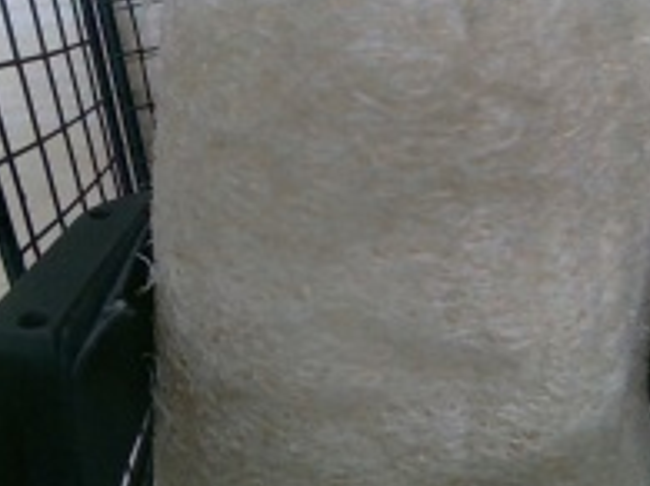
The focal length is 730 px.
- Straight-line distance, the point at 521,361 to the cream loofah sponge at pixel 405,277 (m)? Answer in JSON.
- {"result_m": 0.014}
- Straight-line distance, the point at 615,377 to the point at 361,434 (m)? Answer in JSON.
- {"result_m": 0.027}
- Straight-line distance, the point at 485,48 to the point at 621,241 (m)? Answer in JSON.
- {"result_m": 0.025}
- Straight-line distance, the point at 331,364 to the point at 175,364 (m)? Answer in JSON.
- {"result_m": 0.018}
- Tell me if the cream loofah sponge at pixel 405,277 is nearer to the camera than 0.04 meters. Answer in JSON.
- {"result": false}
